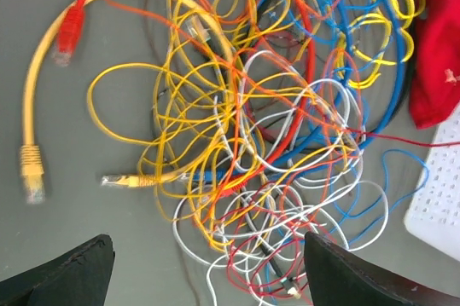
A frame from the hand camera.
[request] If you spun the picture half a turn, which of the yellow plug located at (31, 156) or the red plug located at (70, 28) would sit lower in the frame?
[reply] the red plug
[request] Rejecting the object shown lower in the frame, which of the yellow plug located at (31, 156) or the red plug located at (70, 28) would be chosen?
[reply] the red plug
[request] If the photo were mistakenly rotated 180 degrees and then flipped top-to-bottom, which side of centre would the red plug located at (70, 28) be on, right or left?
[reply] right
